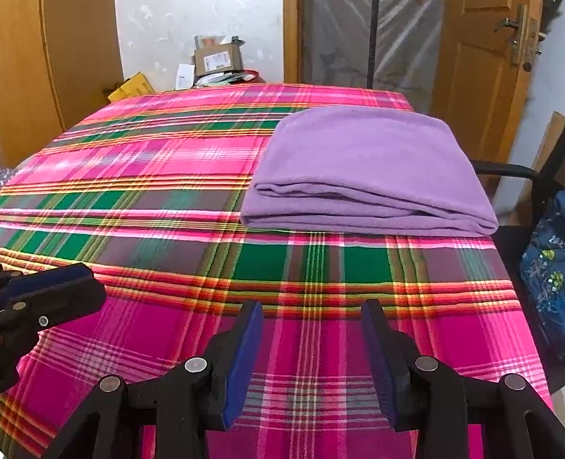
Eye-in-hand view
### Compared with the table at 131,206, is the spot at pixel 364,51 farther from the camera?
Yes

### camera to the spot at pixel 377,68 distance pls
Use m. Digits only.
1.499

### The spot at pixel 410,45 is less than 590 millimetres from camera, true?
No

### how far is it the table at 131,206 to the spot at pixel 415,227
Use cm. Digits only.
28.1

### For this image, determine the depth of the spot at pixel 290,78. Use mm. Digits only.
1362

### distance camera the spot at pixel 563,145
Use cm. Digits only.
47.4

